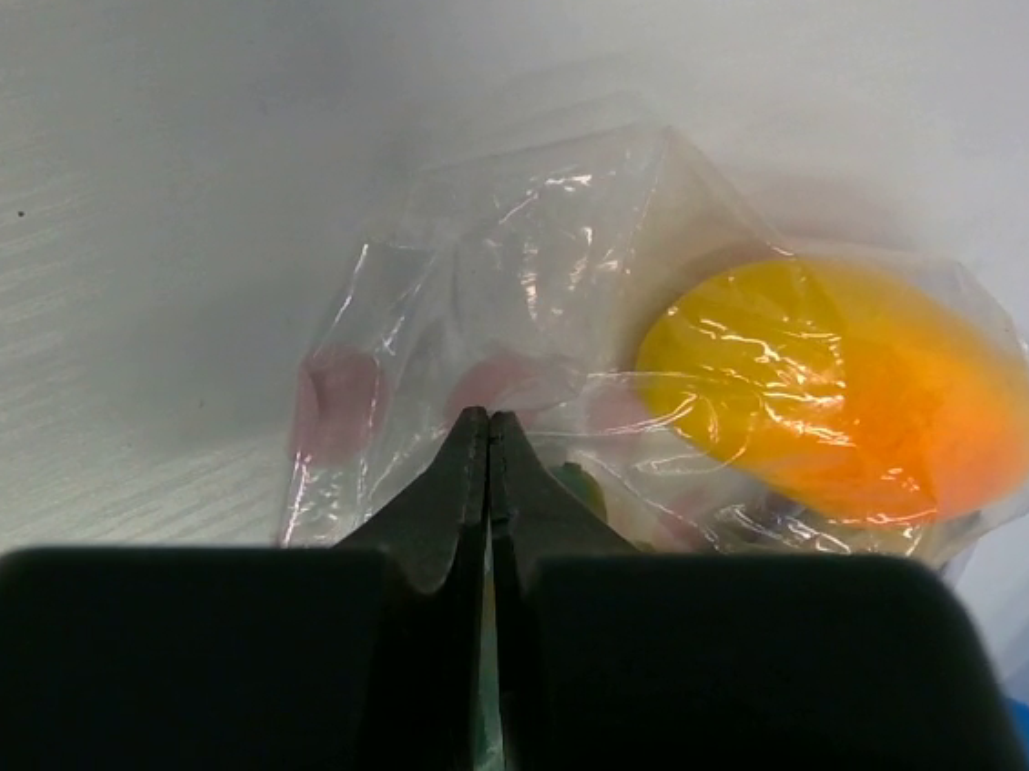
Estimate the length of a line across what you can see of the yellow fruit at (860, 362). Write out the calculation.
Actual size ≈ 6.4 cm
Opposite edges: (789, 497), (903, 282)
Size in the image = √((903 - 789)² + (497 - 282)²) = 243 px
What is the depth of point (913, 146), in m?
0.205
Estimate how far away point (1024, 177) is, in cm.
24.1
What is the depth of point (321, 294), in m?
0.134
